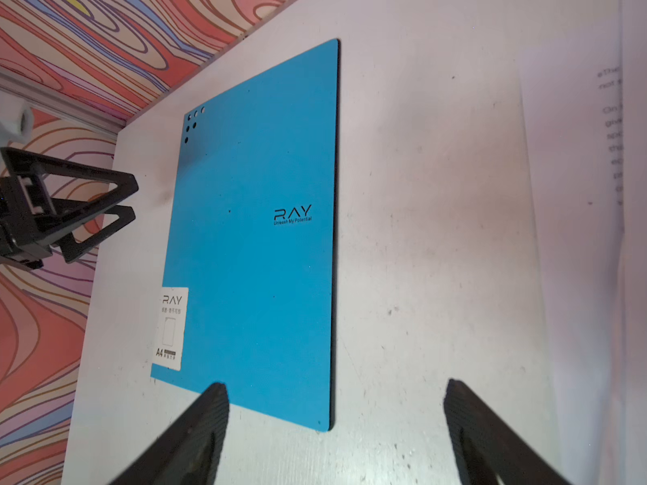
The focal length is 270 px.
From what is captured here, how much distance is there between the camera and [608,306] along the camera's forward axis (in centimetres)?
12.0

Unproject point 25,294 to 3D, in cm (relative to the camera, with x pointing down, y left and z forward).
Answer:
(9.0, 55.1, 52.5)

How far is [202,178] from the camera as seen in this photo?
1.068 feet

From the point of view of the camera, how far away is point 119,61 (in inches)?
18.24

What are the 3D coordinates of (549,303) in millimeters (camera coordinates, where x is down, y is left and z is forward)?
(29, -114, 133)

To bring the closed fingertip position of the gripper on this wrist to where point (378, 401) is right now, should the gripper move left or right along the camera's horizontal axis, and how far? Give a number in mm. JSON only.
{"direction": "right", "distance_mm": 34}

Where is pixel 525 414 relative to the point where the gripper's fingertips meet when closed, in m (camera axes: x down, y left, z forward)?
(0.030, -0.099, 0.038)

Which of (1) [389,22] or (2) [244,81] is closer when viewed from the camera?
(1) [389,22]

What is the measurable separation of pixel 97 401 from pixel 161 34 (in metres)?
0.55

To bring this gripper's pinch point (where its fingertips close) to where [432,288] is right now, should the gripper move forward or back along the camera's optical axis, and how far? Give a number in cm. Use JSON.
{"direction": "forward", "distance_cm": 7.3}

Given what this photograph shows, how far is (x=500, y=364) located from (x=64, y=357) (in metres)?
0.76

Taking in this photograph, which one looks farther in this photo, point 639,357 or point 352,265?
point 352,265

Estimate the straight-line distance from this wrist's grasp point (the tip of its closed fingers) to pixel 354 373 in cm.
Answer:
10.5

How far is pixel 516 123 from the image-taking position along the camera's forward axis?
15.3 centimetres

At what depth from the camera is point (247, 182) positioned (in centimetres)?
28.1

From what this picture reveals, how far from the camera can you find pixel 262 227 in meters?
0.26

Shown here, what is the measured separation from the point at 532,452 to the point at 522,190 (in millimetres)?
129

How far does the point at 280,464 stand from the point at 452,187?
0.23 meters

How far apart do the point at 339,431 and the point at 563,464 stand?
125mm

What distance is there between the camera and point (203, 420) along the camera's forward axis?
7.9cm

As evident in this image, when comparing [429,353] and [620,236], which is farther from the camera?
[429,353]

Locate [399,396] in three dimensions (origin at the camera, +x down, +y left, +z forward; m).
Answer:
(0.091, -0.048, 0.170)

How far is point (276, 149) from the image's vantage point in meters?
0.27

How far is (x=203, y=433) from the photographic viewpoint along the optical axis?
0.257 feet

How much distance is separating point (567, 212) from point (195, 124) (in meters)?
0.39

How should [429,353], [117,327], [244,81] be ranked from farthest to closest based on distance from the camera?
[117,327]
[244,81]
[429,353]

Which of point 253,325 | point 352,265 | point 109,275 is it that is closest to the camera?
point 352,265
